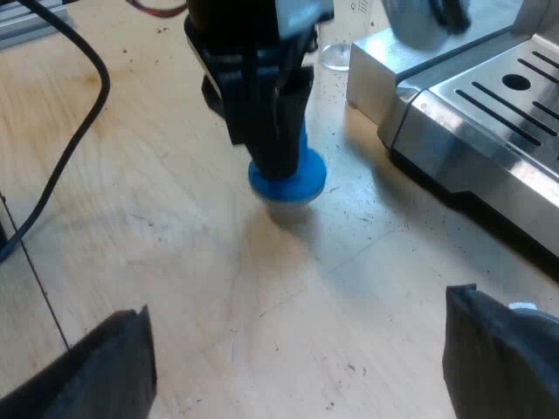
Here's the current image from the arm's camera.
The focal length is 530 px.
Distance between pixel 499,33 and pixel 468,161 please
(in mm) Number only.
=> 146
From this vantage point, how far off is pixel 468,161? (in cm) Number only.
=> 32.8
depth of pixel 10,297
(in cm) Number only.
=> 31.5
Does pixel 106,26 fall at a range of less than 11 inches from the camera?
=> no
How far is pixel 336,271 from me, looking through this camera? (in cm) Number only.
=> 32.6
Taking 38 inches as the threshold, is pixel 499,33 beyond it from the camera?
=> no
